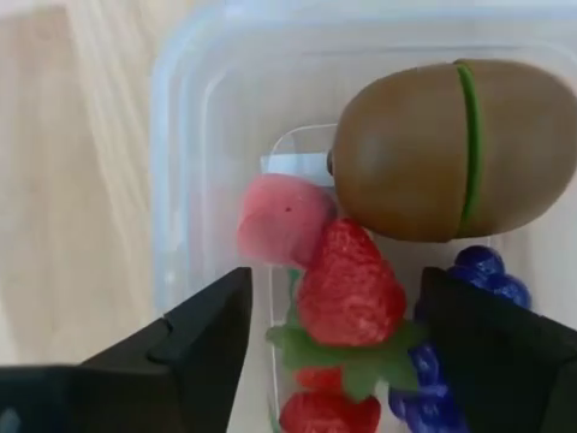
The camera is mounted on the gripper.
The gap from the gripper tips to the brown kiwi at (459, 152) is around 4.8 centimetres.
